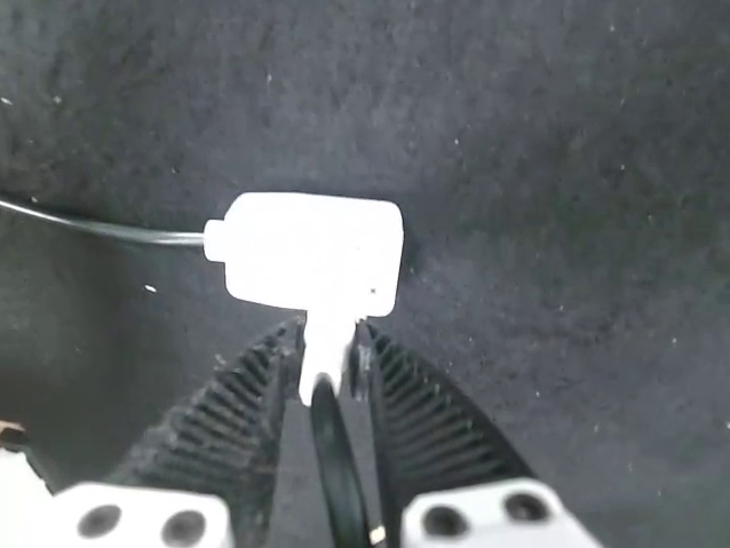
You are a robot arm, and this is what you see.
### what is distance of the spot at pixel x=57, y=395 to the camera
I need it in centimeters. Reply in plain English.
Its depth is about 19.5 centimetres.

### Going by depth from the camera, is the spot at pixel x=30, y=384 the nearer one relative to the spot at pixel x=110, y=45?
no

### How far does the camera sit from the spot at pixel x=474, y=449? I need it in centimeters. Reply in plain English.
Estimated at 8.9 centimetres.

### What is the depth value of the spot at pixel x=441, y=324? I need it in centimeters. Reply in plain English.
It's about 17.3 centimetres away.

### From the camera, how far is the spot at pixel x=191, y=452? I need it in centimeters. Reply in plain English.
Roughly 8.6 centimetres from the viewpoint.

